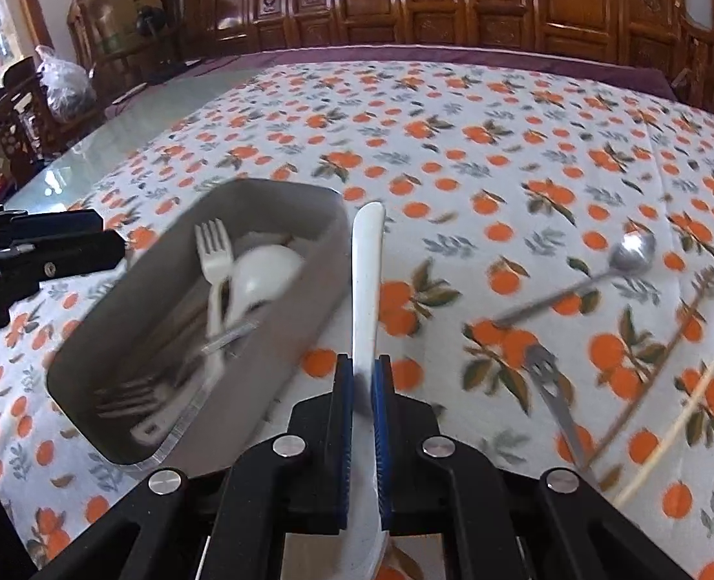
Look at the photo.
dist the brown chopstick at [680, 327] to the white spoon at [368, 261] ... 21.4 centimeters
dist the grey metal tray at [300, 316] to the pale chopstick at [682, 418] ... 22.8 centimeters
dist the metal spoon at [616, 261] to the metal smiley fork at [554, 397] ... 12.0 centimeters
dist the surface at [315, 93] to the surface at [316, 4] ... 103.0 centimeters
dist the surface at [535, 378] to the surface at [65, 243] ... 23.7 centimeters
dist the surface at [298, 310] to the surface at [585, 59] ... 120.2 centimeters
